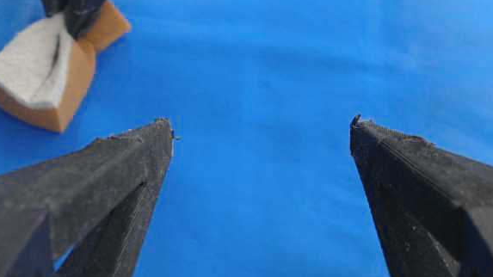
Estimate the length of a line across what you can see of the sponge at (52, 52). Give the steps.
Actual size ~ 5.1 cm
Endpoints: (20, 32), (91, 78)
Size in pixels = sqrt((91 - 20)**2 + (78 - 32)**2) = 85 px
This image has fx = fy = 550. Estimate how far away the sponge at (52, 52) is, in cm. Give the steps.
Depth = focal length * actual size / size in pixels = 550 * 5.1 / 85 = 33.0 cm
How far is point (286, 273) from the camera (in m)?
0.324
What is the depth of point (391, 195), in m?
0.139
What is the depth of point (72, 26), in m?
0.327
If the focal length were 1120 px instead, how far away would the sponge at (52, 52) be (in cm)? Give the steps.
Depth = focal length * actual size / size in pixels = 1120 * 5.1 / 85 = 67.2 cm
